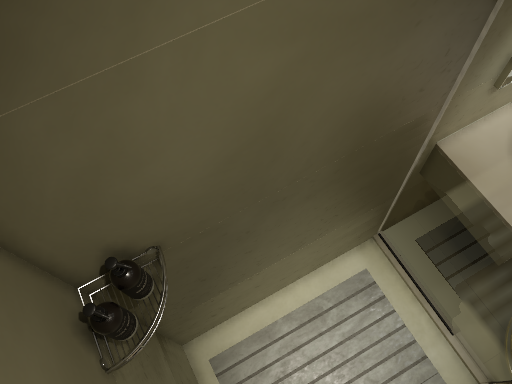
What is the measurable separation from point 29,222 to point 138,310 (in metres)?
0.680

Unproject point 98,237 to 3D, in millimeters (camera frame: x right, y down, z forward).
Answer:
(-320, 92, 867)

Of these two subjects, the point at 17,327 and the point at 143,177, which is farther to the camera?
the point at 143,177

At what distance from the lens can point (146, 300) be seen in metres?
1.287

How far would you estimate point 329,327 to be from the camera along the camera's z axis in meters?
1.963

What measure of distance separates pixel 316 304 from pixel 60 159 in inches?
62.96

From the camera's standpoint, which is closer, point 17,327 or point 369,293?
point 17,327

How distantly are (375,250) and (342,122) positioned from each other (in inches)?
50.22

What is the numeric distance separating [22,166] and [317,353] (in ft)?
5.346

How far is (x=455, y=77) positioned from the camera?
110.7cm

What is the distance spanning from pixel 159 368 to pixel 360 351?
958 mm

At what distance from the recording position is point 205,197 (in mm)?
956

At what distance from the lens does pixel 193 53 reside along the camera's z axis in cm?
60.2

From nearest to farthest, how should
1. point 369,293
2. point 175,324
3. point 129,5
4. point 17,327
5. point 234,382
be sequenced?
point 129,5 → point 17,327 → point 175,324 → point 234,382 → point 369,293

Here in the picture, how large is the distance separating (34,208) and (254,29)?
45.3 centimetres

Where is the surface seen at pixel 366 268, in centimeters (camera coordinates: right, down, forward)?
(54.0, 37.4, 208.4)

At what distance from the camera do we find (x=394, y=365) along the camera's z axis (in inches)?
73.75

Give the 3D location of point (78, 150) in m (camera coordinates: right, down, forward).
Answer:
(-0.267, -0.062, 0.642)

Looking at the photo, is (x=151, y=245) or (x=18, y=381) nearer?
(x=18, y=381)

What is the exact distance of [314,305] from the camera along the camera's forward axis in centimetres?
201.1

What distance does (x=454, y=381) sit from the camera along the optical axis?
1839mm

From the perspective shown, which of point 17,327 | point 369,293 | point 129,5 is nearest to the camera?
point 129,5

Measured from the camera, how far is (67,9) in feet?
1.521
